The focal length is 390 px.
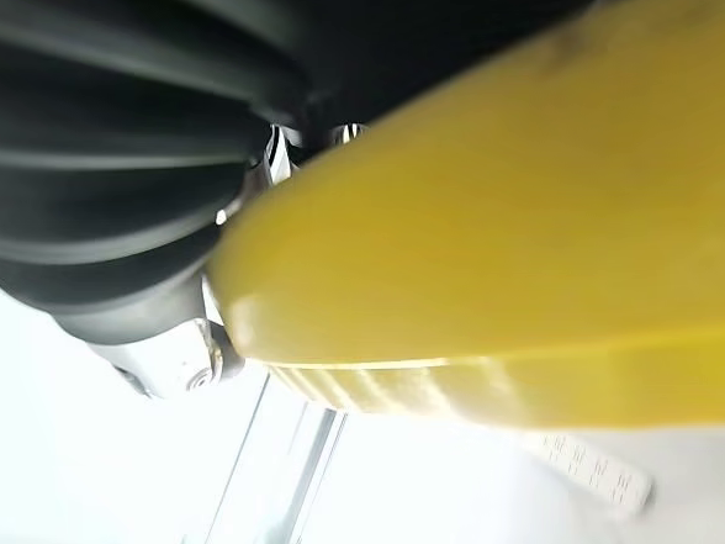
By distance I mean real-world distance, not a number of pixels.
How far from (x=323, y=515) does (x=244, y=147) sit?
148.3cm

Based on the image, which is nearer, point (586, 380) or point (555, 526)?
point (586, 380)

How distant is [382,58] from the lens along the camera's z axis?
70mm

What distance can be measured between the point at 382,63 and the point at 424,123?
1.4 centimetres

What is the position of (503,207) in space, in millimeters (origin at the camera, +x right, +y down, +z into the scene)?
(25, -11, 69)

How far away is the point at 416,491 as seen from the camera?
101.5 centimetres

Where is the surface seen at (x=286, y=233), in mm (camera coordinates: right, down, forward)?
(-17, -9, 88)

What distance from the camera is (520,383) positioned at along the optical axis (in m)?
0.078

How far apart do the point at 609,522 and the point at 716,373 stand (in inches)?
32.11

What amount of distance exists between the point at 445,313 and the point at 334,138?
4.0cm

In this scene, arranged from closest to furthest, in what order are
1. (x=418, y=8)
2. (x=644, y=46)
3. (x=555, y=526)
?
(x=418, y=8)
(x=644, y=46)
(x=555, y=526)

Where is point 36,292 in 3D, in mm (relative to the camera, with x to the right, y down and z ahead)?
(-70, 5, 82)

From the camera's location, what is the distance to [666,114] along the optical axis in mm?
93

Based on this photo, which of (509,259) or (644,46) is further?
(644,46)

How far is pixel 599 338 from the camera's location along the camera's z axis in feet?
0.222

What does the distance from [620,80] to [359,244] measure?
0.270 ft

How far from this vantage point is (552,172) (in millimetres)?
67

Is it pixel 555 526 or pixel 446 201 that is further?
pixel 555 526

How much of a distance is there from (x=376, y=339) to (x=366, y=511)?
126.5cm

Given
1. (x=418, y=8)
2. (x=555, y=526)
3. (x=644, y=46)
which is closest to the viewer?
(x=418, y=8)

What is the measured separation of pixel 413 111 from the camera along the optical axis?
0.220 ft

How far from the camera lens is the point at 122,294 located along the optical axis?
0.279 ft

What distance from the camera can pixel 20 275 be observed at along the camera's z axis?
0.260 feet
